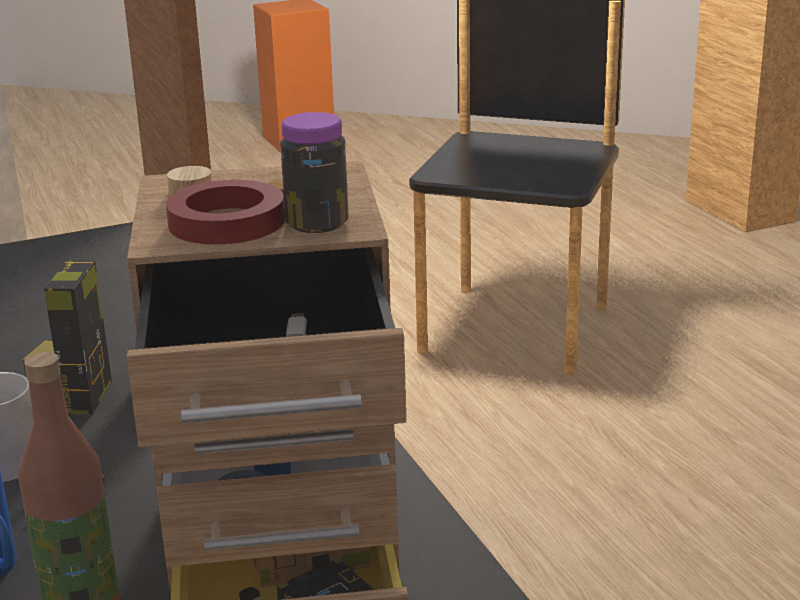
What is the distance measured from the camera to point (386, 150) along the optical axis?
4.661 m

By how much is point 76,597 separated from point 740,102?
2983 millimetres

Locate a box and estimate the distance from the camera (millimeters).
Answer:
(79,335), 1615 millimeters

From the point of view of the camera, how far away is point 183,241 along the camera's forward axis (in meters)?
1.192

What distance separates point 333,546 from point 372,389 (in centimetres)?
23.9

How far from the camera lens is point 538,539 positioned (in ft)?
8.062

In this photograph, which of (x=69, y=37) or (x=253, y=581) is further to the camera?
(x=69, y=37)

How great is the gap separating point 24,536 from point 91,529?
0.254 metres

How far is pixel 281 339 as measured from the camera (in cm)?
101.9

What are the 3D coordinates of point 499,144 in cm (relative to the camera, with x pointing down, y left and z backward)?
(-39.6, -25.4, -322.0)

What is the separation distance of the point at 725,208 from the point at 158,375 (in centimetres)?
316.6

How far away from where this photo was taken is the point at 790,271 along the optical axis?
357.8 cm

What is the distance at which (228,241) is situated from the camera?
118.2 cm

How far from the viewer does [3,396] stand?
1571 mm

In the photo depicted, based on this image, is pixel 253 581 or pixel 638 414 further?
pixel 638 414

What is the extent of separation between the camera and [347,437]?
1.138 meters

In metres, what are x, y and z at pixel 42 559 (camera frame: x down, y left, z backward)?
(0.249, 0.343, -1.211)

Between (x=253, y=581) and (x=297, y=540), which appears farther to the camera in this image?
(x=253, y=581)
